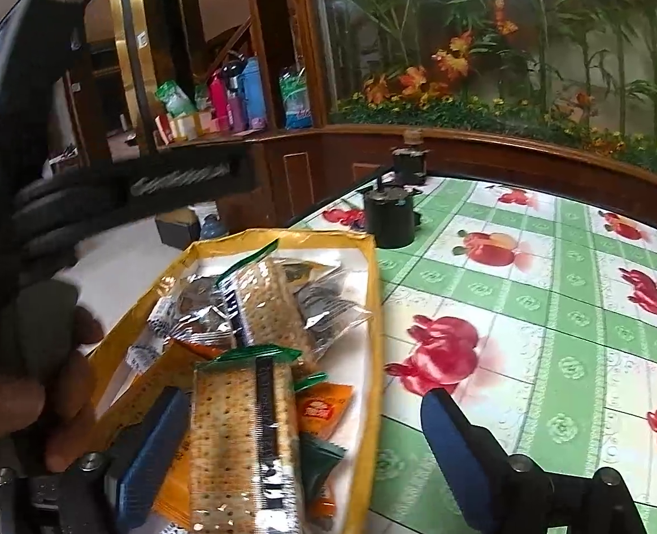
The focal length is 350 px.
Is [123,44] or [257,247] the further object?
[123,44]

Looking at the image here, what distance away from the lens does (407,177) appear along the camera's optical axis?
0.571 meters

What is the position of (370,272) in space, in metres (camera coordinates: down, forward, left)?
(0.004, 0.277, -0.033)

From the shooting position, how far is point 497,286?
0.305 meters

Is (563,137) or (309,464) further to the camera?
(563,137)

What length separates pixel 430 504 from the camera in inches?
5.71

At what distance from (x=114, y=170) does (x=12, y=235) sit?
0.113 feet

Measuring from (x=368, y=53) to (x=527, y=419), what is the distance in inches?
55.03

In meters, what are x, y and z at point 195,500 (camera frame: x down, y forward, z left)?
(0.094, 0.110, 0.053)

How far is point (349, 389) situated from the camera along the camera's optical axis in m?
0.205

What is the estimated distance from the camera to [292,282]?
0.252 meters

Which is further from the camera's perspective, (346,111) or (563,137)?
(346,111)

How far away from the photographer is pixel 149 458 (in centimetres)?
7.3

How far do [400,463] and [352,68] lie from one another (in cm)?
145.2

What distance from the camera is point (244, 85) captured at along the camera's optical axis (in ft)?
4.848

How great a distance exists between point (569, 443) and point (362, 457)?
0.143m

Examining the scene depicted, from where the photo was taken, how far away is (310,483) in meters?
0.141

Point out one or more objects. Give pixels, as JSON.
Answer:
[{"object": "yellow-rimmed tray", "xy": [368, 357]}]
